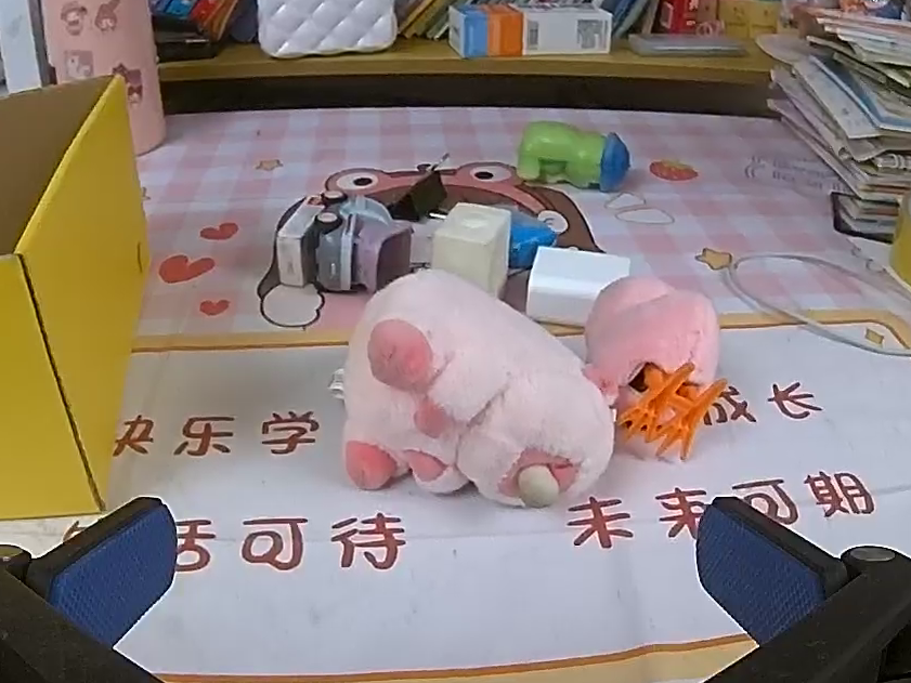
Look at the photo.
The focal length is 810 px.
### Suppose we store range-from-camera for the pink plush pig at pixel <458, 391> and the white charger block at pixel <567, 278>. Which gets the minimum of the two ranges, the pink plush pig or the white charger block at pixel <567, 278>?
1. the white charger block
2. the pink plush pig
2

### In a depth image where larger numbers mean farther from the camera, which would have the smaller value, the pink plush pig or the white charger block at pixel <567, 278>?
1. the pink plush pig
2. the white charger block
1

